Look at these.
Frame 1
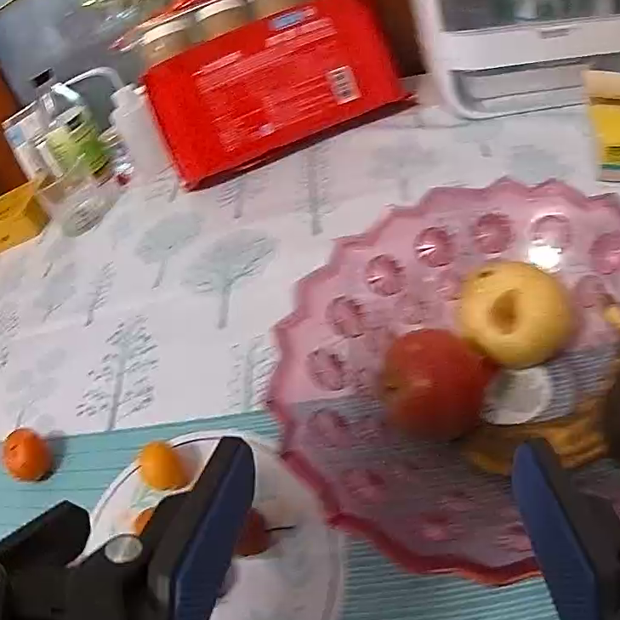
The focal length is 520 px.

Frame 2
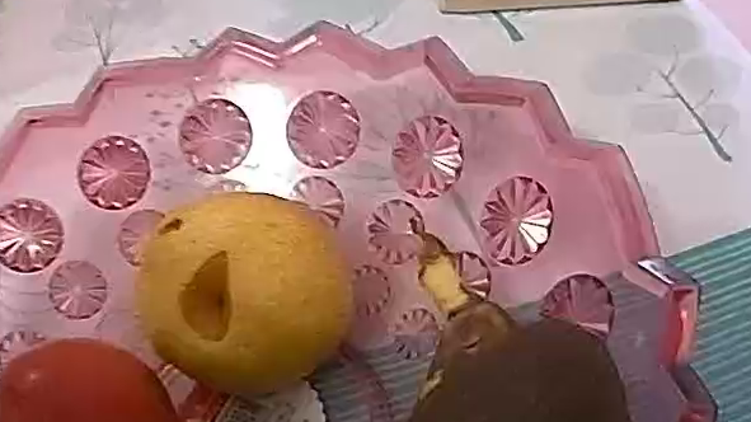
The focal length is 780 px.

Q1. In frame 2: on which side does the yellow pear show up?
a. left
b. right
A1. a

